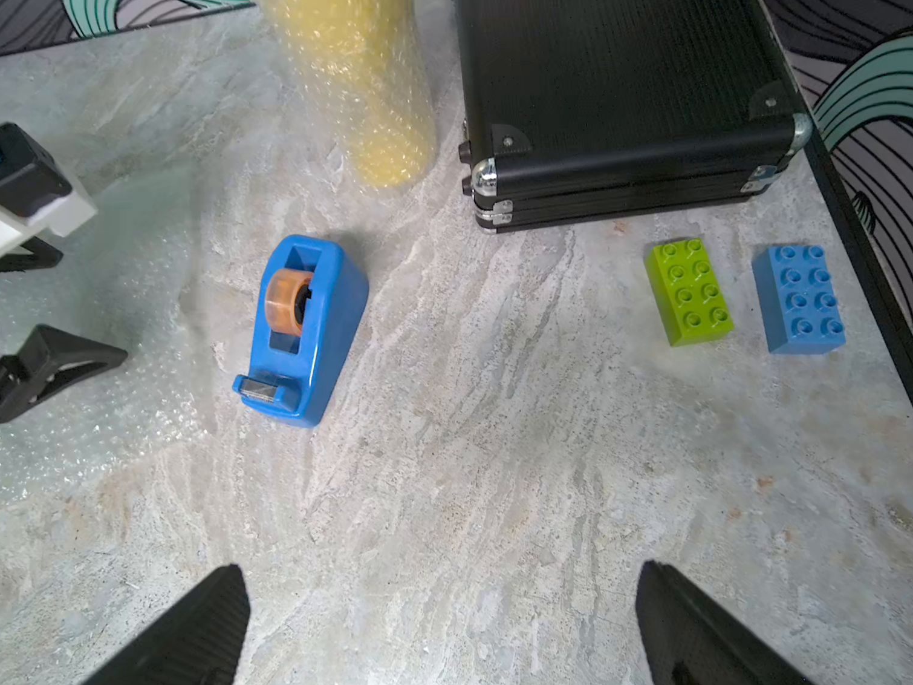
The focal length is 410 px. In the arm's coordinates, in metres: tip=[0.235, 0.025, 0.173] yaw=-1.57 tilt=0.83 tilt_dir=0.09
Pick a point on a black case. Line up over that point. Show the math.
Black case: at (623, 104)
Spot straight below the gripper: (464, 548)
Gap right in the picture ~ 0.112 m
Gap up in the picture ~ 0.254 m
Picture right, in the arm's axes = (cos(yaw), sin(yaw)) = (cos(-1.57), sin(-1.57)) = (0.001, -1.000)
Picture up, in the arm's axes = (-sin(yaw), cos(yaw)) = (1.000, 0.001)
Move = gap right * picture right + gap up * picture up = 0.112 * (0.001, -1.000) + 0.254 * (1.000, 0.001) = (0.254, -0.112) m
Target = tip + move = (0.235, 0.025) + (0.254, -0.112) = (0.489, -0.087) m
Distance to move = sqrt(0.254**2 + (-0.112)**2) = 0.278 m
Lined up before the move (within 0.02 m)? 0.278 >= 0.02, so no
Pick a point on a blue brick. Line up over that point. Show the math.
Blue brick: at (799, 299)
Spot straight below the gripper: (464, 548)
Gap right in the picture ~ 0.217 m
Gap up in the picture ~ 0.139 m
Picture right, in the arm's axes = (cos(yaw), sin(yaw)) = (cos(-1.57), sin(-1.57)) = (0.001, -1.000)
Picture up, in the arm's axes = (-sin(yaw), cos(yaw)) = (1.000, 0.001)
Move = gap right * picture right + gap up * picture up = 0.217 * (0.001, -1.000) + 0.139 * (1.000, 0.001) = (0.139, -0.217) m
Target = tip + move = (0.235, 0.025) + (0.139, -0.217) = (0.374, -0.192) m
Distance to move = sqrt(0.139**2 + (-0.217)**2) = 0.258 m
Lined up before the move (within 0.02 m)? 0.258 >= 0.02, so no
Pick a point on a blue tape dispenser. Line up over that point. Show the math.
Blue tape dispenser: at (300, 325)
Spot straight below the gripper: (464, 548)
Gap right in the picture ~ -0.106 m
Gap up in the picture ~ 0.129 m
Picture right, in the arm's axes = (cos(yaw), sin(yaw)) = (cos(-1.57), sin(-1.57)) = (0.001, -1.000)
Picture up, in the arm's axes = (-sin(yaw), cos(yaw)) = (1.000, 0.001)
Move = gap right * picture right + gap up * picture up = -0.106 * (0.001, -1.000) + 0.129 * (1.000, 0.001) = (0.129, 0.106) m
Target = tip + move = (0.235, 0.025) + (0.129, 0.106) = (0.364, 0.131) m
Distance to move = sqrt(0.129**2 + 0.106**2) = 0.167 m
Lined up before the move (within 0.02 m)? 0.167 >= 0.02, so no
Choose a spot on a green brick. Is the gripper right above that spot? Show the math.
Green brick: at (691, 291)
Spot straight below the gripper: (464, 548)
Gap right in the picture ~ 0.152 m
Gap up in the picture ~ 0.147 m
Picture right, in the arm's axes = (cos(yaw), sin(yaw)) = (cos(-1.57), sin(-1.57)) = (0.001, -1.000)
Picture up, in the arm's axes = (-sin(yaw), cos(yaw)) = (1.000, 0.001)
Move = gap right * picture right + gap up * picture up = 0.152 * (0.001, -1.000) + 0.147 * (1.000, 0.001) = (0.147, -0.152) m
Target = tip + move = (0.235, 0.025) + (0.147, -0.152) = (0.382, -0.127) m
Distance to move = sqrt(0.147**2 + (-0.152)**2) = 0.211 m
Lined up (within 0.02 m)? 0.211 >= 0.02, so no
